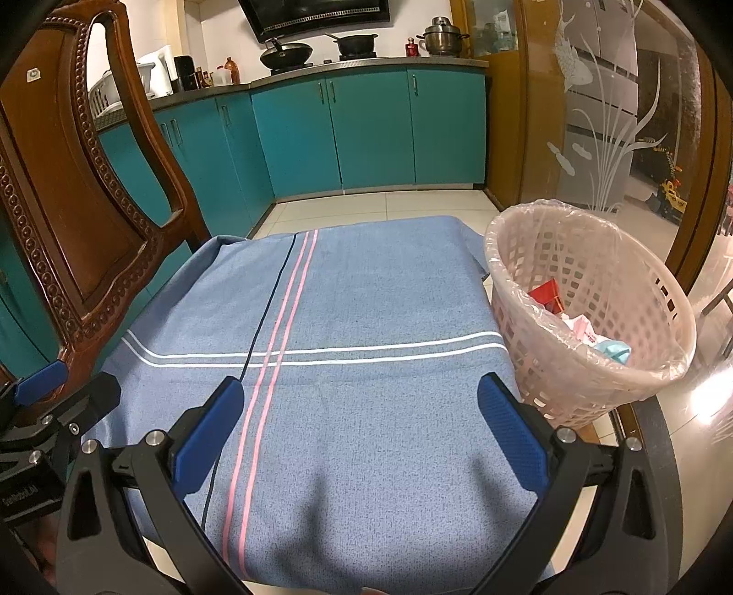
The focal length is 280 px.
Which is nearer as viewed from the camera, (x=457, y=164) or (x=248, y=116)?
(x=248, y=116)

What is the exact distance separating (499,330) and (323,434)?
184mm

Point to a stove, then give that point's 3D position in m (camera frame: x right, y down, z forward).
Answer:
(357, 56), at (-0.030, -1.360, 1.159)

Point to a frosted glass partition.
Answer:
[609,105]

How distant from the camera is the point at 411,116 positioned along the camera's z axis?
122.9cm

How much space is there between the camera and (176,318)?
311mm

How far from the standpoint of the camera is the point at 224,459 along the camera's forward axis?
175 mm

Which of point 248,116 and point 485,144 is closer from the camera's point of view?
point 248,116

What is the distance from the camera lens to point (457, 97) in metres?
1.129

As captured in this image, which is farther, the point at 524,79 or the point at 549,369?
the point at 524,79

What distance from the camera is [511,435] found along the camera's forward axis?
77 mm

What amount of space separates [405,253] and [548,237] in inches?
8.11

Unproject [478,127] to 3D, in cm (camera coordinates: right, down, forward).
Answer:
(62.4, -90.9, 122.7)

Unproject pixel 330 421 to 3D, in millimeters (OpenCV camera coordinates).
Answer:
(-24, 93, 195)

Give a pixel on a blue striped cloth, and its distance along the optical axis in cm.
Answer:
(347, 366), 23.1 cm

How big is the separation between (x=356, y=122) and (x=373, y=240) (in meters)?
1.230

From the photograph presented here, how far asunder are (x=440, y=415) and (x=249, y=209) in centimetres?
138.0

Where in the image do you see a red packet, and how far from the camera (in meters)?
(544,293), 0.308 meters

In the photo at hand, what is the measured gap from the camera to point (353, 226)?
1.316ft

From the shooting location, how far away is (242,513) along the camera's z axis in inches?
5.57

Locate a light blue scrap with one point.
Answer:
(612, 350)

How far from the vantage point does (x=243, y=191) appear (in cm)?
122.5

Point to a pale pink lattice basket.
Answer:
[591, 315]
